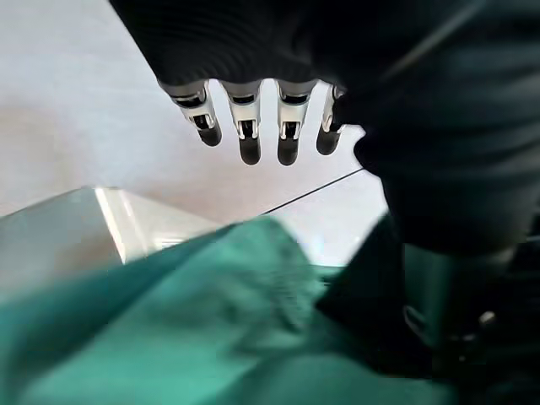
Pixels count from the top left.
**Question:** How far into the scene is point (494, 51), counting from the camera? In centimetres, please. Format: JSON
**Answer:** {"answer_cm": 5}

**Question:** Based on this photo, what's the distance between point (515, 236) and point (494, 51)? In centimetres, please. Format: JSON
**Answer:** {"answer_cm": 4}

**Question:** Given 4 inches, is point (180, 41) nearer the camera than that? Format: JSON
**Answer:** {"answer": true}

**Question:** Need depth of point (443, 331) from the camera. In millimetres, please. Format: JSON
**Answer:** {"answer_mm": 83}

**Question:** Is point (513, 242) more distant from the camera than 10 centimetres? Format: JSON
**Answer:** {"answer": false}

